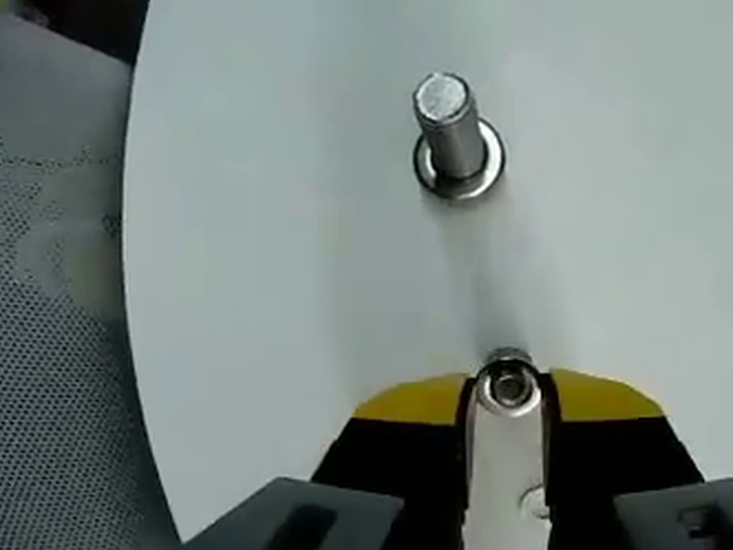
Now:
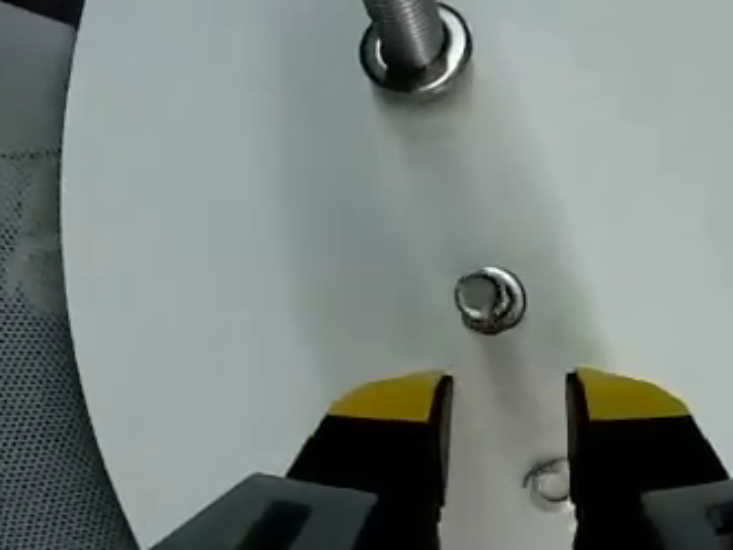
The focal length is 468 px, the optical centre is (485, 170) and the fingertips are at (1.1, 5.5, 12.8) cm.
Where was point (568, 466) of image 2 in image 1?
[544, 473]
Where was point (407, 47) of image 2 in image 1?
[453, 164]
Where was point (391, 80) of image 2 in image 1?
[438, 187]
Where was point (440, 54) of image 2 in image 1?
[480, 169]
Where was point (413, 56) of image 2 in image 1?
[458, 170]
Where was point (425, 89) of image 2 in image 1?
[464, 197]
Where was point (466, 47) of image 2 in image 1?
[502, 163]
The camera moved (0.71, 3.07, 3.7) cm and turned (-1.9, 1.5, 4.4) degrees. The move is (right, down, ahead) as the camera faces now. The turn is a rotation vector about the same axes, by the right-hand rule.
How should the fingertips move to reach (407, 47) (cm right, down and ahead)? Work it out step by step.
In image 1: (453, 164)
Lens distortion: small
Without the rotation = (453, 164) rotated by (1.9, -1.5, -4.4) degrees = (440, 151)
Parallax in y = 151 - 47 = 104 px
Pixels from centre = 151 - 170 = -19 px
Depth = (focal length · move down - pixels from centre · move ahead) / parallax = (468 · 3.07 - (-19) · 3.7) / 104 = (1436.76 - (-70.3)) / 104 = 1507.06 / 104 = 14.5 cm
Right of the camera ≈ -2.5 cm
Down from the camera ≈ -4.0 cm
Offset = (right, down, depth) - fingertips = (-2.5, -4.0, 14.5) - (1.1, 5.5, 12.8) = (-3.6, -9.5, 1.7) cm
Between the fingers? no
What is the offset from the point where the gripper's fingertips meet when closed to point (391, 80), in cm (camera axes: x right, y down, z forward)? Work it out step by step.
In image 1: (438, 187)
Lens distortion: small
Without the rotation = (438, 187) rotated by (1.9, -1.5, -4.4) degrees = (426, 176)
Parallax in y = 176 - 80 = 96 px
Pixels from centre = 176 - 170 = 6 px
Depth = (focal length · move down - pixels from centre · move ahead) / parallax = (468 · 3.07 - 6 · 3.7) / 96 = (1436.76 - 22.2) / 96 = 1414.56 / 96 = 14.7 cm
Right of the camera = (x - centre x) · depth / focal length = (391 - 485) · 14.7 / 468 = -3.0 cm
Down from the camera = (y - centre y) · depth / focal length = (80 - 170) · 14.7 / 468 = -2.8 cm
Offset = (right, down, depth) - fingertips = (-3.0, -2.8, 14.7) - (1.1, 5.5, 12.8) = (-4.1, -8.3, 1.9) cm
Between the fingers? no
